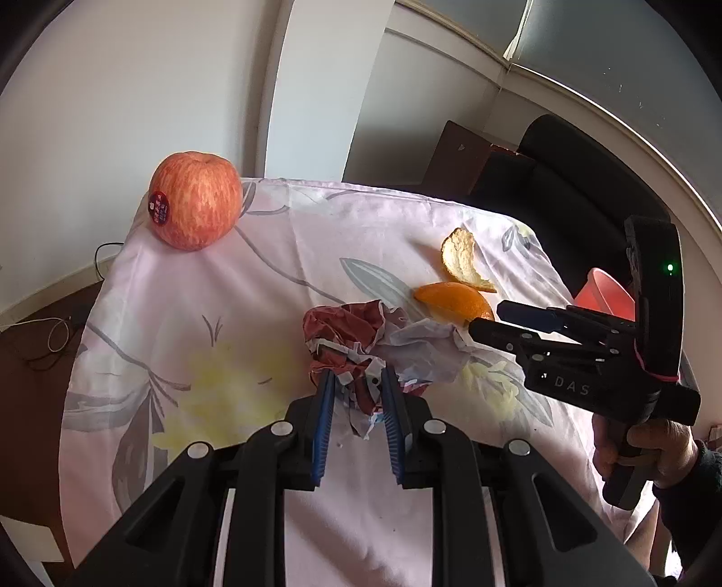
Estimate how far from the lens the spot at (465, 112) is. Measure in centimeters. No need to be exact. That's 112 cm.
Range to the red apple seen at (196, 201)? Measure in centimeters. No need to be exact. Looks like 16 cm.
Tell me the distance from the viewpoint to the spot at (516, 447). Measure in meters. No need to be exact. 0.06 m, roughly.
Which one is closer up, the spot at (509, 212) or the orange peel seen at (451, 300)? The orange peel seen at (451, 300) is nearer.
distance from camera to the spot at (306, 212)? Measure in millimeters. It's about 257 mm away.
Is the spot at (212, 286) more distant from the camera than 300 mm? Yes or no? No
